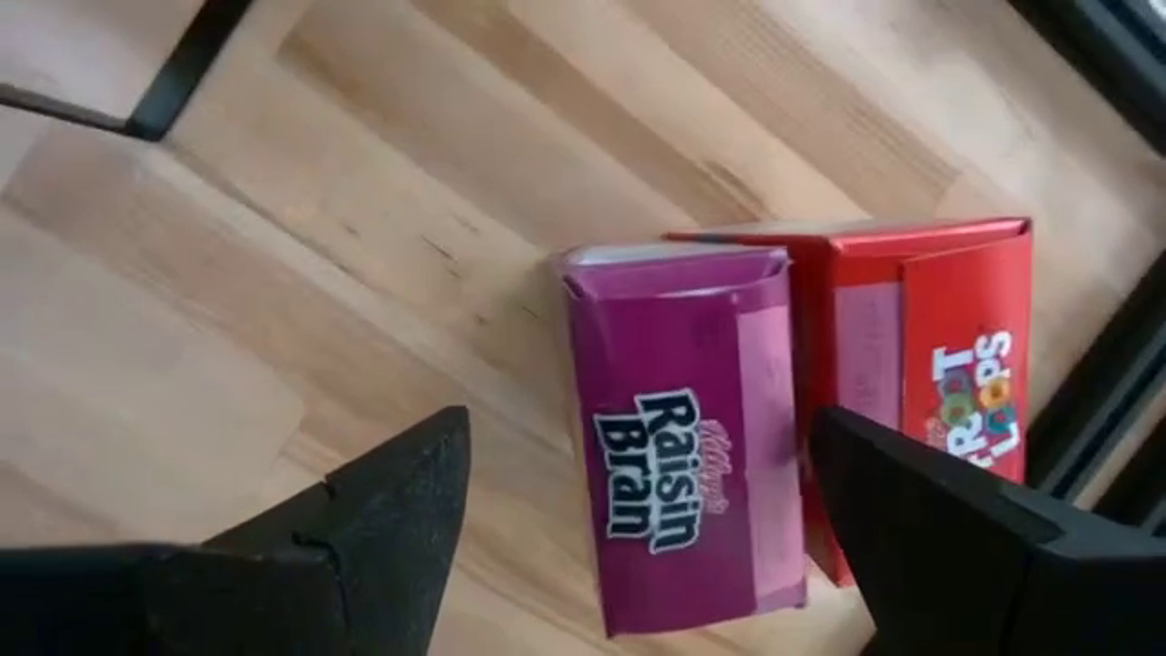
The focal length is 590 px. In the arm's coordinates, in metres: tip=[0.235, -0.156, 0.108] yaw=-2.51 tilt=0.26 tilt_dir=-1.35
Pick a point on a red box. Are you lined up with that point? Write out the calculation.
Red box: at (908, 292)
Spot straight below the gripper: (652, 428)
Offset right in the image ≈ 0.048 m
Offset up in the image ≈ 0.025 m
Image right, in the arm's axes = (cos(yaw), sin(yaw)) = (cos(-2.51), sin(-2.51)) = (-0.807, -0.590)
Image up, in the arm's axes = (-sin(yaw), cos(yaw)) = (0.590, -0.807)
Move = offset right × image right + offset up × image up = 0.048 × (-0.807, -0.590) + 0.025 × (0.590, -0.807) = (-0.024, -0.048) m
Target = tip + move = (0.235, -0.156) + (-0.024, -0.048) = (0.211, -0.204) m
Length of the move = √((-0.024)² + (-0.048)²) = 0.054 m
Lined up (within 0.02 m)? 0.054 ≥ 0.02, so no
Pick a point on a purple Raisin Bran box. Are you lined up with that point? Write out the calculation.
Purple Raisin Bran box: at (678, 308)
Spot straight below the gripper: (652, 428)
Offset right in the image ≈ 0.002 m
Offset up in the image ≈ 0.023 m
Image right, in the arm's axes = (cos(yaw), sin(yaw)) = (cos(-2.51), sin(-2.51)) = (-0.807, -0.590)
Image up, in the arm's axes = (-sin(yaw), cos(yaw)) = (0.590, -0.807)
Move = offset right × image right + offset up × image up = 0.002 × (-0.807, -0.590) + 0.023 × (0.590, -0.807) = (0.012, -0.020) m
Target = tip + move = (0.235, -0.156) + (0.012, -0.020) = (0.247, -0.176) m
Length of the move = √(0.012² + (-0.020)²) = 0.023 m
Lined up (within 0.02 m)? 0.023 ≥ 0.02, so no
